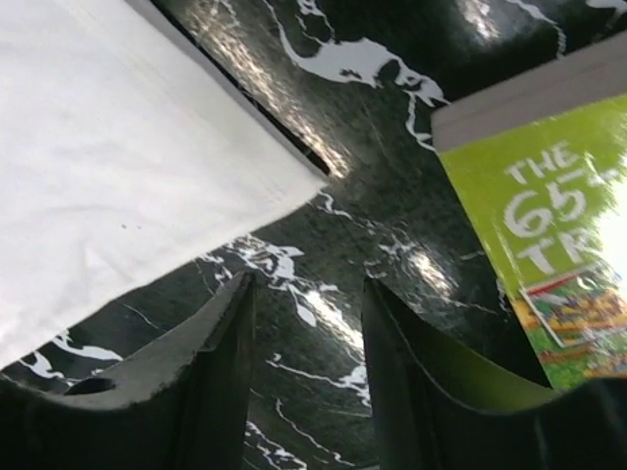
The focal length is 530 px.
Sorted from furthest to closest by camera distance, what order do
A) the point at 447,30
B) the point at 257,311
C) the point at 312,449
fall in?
the point at 312,449, the point at 257,311, the point at 447,30

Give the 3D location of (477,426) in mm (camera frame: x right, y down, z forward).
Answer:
(15, 17, 47)

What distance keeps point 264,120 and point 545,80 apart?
0.289 ft

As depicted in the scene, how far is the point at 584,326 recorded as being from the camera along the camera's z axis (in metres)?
0.197

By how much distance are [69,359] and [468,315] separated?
22.2cm

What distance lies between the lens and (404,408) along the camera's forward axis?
0.274 ft

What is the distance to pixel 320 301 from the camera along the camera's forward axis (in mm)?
242

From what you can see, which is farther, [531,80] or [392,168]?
[392,168]

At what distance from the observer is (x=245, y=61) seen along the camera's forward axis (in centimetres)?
16.6

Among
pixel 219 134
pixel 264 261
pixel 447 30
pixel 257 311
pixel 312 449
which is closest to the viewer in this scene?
pixel 447 30

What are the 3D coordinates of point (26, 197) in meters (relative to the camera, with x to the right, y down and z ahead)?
(-0.119, -0.015, 0.217)

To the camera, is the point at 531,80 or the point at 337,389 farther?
the point at 337,389

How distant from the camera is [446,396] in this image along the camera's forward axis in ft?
0.226

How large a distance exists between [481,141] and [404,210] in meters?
0.057

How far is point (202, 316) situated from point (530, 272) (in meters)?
0.120

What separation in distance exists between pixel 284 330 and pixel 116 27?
156 millimetres

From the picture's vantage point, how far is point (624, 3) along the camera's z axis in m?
0.141

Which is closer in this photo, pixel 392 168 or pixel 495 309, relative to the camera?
pixel 392 168

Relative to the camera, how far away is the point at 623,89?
0.132 meters

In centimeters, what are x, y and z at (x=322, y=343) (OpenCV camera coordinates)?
(0.4, 5.4, 26.4)

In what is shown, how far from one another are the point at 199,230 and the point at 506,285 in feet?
0.395

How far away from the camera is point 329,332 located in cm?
25.8

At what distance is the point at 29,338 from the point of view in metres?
0.291
